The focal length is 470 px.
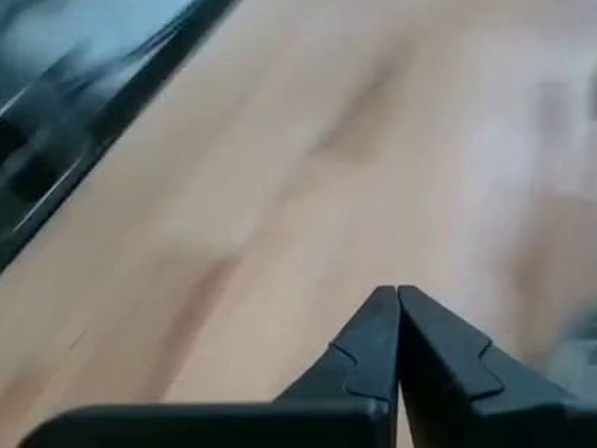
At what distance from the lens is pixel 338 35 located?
0.305m

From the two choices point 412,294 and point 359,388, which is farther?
point 412,294

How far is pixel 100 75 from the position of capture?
0.958 feet

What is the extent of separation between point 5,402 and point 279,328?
4.18 inches

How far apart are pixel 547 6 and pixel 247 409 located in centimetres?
36.4

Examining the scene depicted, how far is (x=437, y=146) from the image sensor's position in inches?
9.55

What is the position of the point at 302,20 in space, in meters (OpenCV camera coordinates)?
(0.004, -0.137, 0.317)

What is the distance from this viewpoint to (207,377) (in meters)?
0.187

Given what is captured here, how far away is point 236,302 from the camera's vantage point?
0.203 m

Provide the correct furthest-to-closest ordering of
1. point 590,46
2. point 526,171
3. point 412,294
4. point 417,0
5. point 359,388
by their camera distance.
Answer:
1. point 417,0
2. point 590,46
3. point 526,171
4. point 412,294
5. point 359,388

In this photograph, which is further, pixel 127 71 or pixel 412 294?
pixel 127 71

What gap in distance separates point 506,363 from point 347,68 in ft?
0.816

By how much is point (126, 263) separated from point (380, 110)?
0.504ft

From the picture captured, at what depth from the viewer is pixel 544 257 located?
0.655 feet

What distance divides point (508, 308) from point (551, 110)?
5.14 inches

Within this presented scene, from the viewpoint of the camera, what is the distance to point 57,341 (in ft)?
0.665

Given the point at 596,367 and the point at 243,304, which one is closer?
the point at 596,367

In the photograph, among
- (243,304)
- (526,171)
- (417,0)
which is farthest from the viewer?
(417,0)

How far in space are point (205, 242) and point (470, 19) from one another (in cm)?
23.1

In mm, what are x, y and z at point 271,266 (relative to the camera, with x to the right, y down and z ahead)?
(-12, 19, 212)

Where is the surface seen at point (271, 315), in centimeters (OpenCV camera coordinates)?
(-1.1, 3.8, 19.8)

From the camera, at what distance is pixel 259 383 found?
0.183m

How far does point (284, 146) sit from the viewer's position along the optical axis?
0.252m
